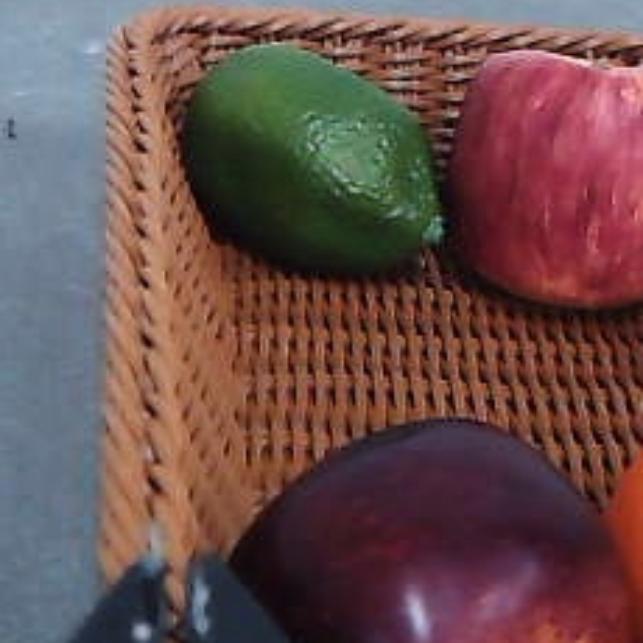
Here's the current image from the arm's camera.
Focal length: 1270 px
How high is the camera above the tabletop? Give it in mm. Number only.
210
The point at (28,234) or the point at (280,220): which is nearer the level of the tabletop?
point at (28,234)
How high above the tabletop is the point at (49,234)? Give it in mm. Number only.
0
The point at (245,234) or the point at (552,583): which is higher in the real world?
point at (552,583)
